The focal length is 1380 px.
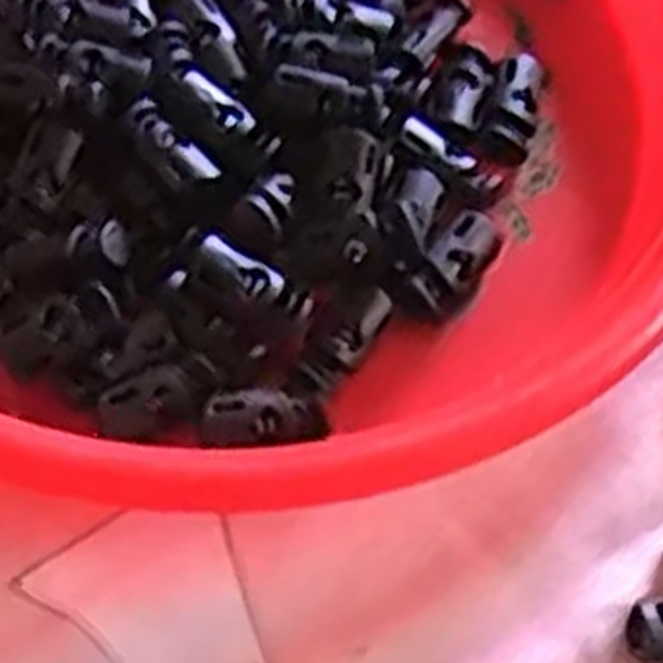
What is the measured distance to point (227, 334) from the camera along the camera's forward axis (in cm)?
29.5

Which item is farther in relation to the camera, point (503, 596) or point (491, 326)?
point (491, 326)

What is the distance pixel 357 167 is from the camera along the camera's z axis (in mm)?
314

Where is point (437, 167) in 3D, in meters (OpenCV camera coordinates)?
(0.025, -0.039, 0.326)

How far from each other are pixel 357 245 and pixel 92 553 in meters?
0.09

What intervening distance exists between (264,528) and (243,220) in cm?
6.8

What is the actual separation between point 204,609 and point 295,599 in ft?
0.06

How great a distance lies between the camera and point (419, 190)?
12.68 inches

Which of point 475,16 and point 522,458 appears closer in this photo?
point 522,458

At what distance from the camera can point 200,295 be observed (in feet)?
0.97

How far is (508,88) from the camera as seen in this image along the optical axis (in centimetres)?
34.2

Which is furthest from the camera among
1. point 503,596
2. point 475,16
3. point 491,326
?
point 475,16

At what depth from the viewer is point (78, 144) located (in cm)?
31.0

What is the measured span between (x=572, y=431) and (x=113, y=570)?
0.10 m

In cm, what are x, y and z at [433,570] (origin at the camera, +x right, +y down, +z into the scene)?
(2.1, 4.9, 28.4)

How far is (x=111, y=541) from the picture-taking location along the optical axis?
28.1 centimetres

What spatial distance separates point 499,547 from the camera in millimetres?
289

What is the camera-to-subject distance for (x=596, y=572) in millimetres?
289

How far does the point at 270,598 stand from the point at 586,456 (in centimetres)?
7.6

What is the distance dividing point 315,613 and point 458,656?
2.9 cm

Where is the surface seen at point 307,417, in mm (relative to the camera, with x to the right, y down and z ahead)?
(-5, 18, 290)

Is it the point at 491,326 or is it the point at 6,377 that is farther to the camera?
the point at 491,326

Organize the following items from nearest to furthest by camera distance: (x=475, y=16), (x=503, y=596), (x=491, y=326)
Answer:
(x=503, y=596) < (x=491, y=326) < (x=475, y=16)
